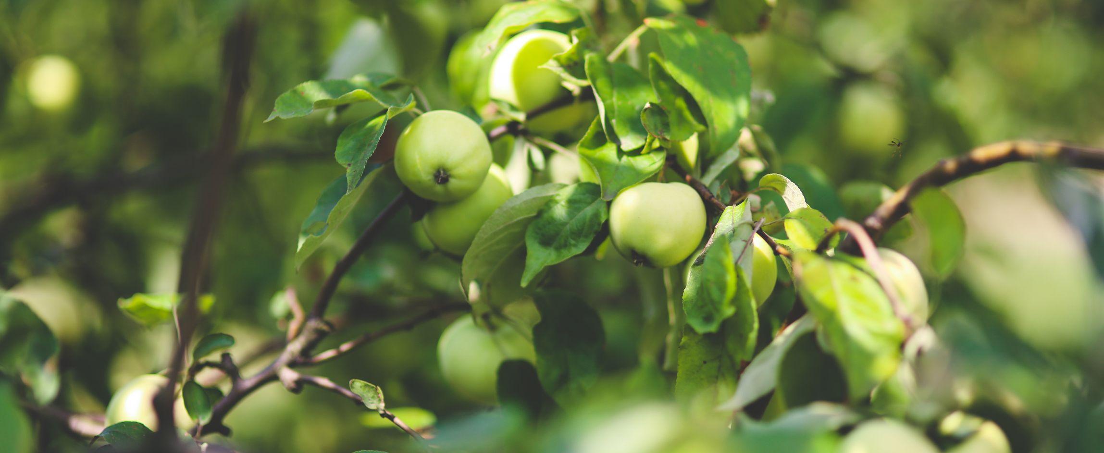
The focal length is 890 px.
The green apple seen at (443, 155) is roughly 0.048 meters across.
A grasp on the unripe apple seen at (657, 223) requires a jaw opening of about 0.046 meters.
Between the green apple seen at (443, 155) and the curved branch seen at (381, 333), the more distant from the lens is the curved branch.
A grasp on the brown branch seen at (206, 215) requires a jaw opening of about 0.011 meters.
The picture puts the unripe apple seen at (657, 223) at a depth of 0.419 meters.
